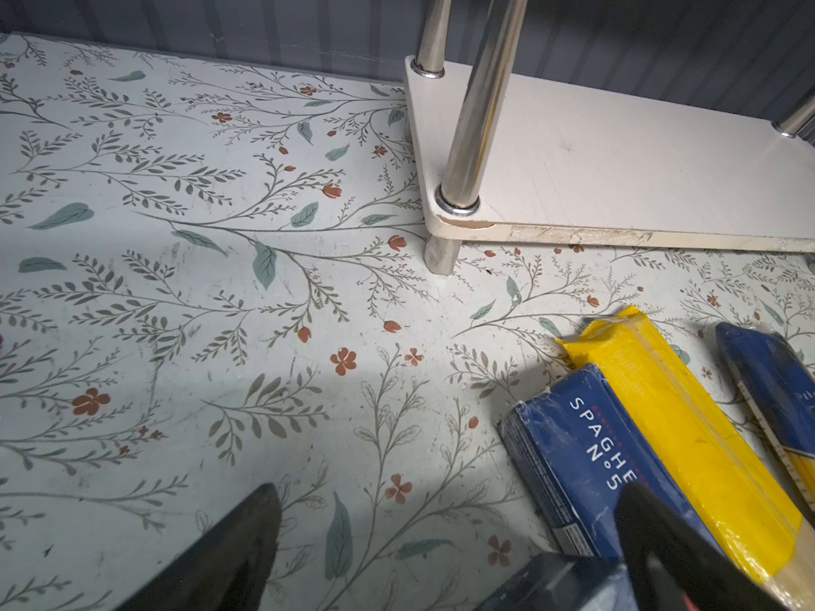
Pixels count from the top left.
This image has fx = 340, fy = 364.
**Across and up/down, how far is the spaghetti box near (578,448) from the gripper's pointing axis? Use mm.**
The alignment correction needed for the spaghetti box near (578,448) in the gripper's own frame is 71 millimeters to the right and 59 millimeters down.

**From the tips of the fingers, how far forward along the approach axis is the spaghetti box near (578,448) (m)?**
The spaghetti box near (578,448): 0.070 meters.

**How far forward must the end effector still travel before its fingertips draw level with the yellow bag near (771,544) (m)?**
Approximately 0.052 meters.

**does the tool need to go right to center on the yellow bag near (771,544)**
yes

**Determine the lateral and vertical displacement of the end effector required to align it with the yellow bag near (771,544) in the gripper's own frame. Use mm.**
The sideways and vertical offset from the gripper's axis to the yellow bag near (771,544) is 183 millimeters to the right and 111 millimeters down.

